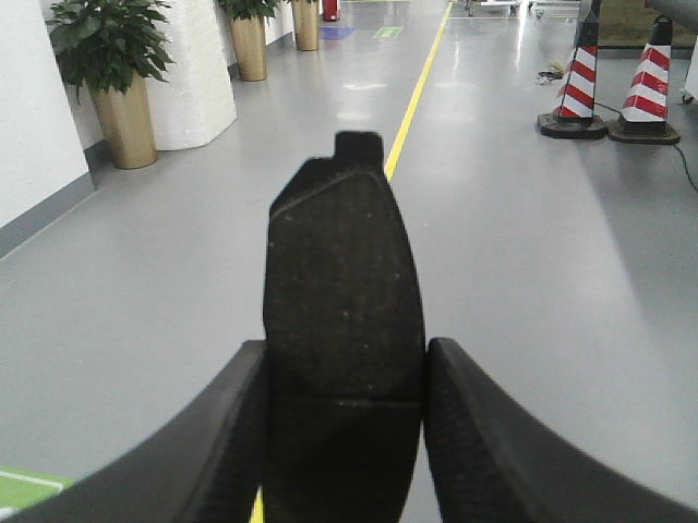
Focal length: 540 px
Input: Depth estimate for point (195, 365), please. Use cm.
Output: Roughly 164 cm
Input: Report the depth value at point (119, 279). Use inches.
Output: Roughly 83 in
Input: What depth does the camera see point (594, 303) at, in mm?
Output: Roughly 1842 mm
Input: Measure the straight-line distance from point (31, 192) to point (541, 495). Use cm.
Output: Roughly 281 cm
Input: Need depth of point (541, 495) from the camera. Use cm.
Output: Roughly 7 cm
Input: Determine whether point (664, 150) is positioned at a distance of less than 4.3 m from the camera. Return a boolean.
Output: True
